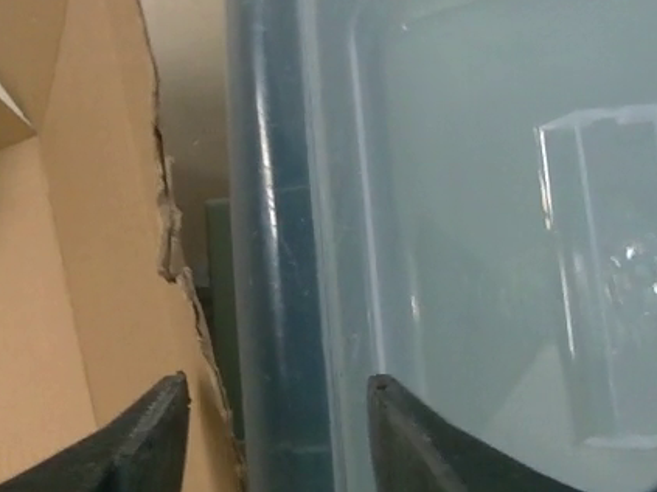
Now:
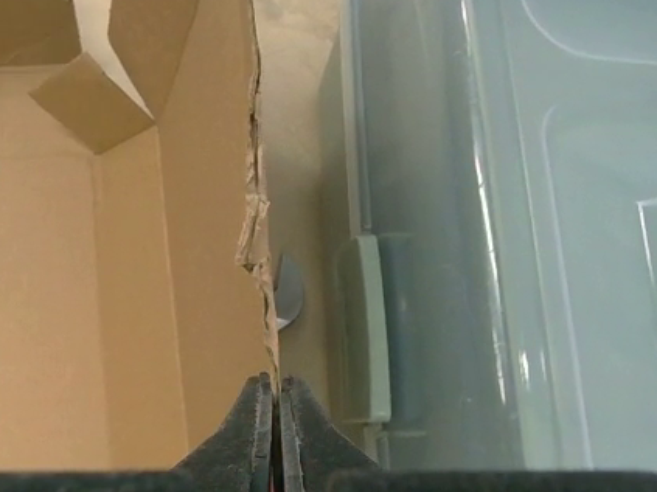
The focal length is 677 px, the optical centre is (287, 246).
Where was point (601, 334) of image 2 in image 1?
[440, 350]
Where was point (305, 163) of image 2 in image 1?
hidden
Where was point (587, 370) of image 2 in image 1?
hidden
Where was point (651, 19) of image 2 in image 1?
out of view
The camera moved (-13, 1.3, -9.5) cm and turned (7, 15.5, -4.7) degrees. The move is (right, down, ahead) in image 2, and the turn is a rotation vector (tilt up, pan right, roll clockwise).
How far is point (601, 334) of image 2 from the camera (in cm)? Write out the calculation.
Match in image 1: (440, 350)
Lens distortion: small
Corrected for the turn = (440, 350) rotated by (-7, -15.5, 4.7) degrees = (243, 439)
Parallax in x = 243 - 601 = -358 px
Pixels from centre = 243 - 287 = -44 px
Depth = (focal length × move right - pixels from centre × move ahead) / parallax = (677 × (-13) - (-44) × (-9.5)) / (-358) = (-8801 - 418) / (-358) = -9219 / (-358) = 25.8 cm
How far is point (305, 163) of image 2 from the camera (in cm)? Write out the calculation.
Match in image 1: hidden, so can't triangulate
Depth by eye ≈ 48.1 cm
